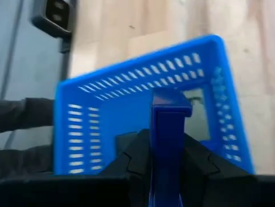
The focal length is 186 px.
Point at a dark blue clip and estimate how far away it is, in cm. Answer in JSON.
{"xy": [170, 124], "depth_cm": 7.2}
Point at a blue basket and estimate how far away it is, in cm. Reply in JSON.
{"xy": [85, 117], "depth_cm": 20.4}
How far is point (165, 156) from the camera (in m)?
0.076
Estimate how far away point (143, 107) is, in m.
0.199
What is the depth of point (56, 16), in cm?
24.2
